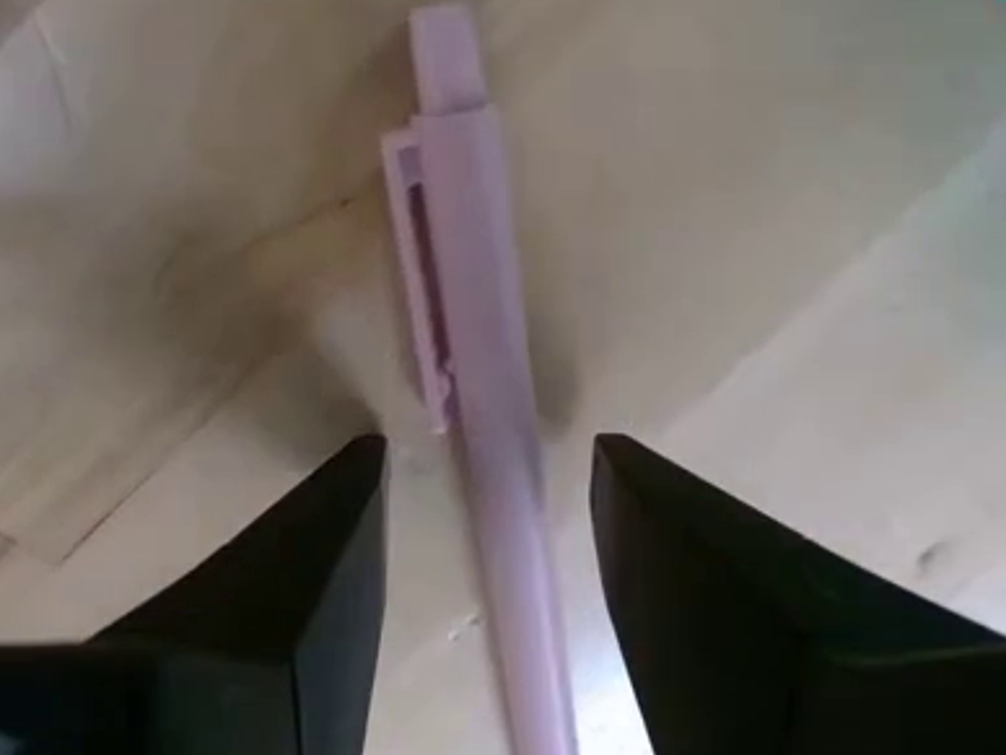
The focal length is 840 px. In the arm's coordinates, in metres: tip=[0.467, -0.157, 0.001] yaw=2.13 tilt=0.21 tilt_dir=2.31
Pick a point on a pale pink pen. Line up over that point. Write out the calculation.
Pale pink pen: at (442, 156)
Spot straight below the gripper: (493, 453)
Offset right in the image ≈ -0.008 m
Offset up in the image ≈ 0.040 m
Image right, in the arm's axes = (cos(yaw), sin(yaw)) = (cos(2.13), sin(2.13)) = (-0.531, 0.848)
Image up, in the arm's axes = (-sin(yaw), cos(yaw)) = (-0.848, -0.531)
Move = offset right × image right + offset up × image up = -0.008 × (-0.531, 0.848) + 0.040 × (-0.848, -0.531) = (-0.030, -0.028) m
Target = tip + move = (0.467, -0.157) + (-0.030, -0.028) = (0.437, -0.185) m
Length of the move = √((-0.030)² + (-0.028)²) = 0.041 m
Lined up to begin with (within 0.02 m)? 0.041 ≥ 0.02, so no
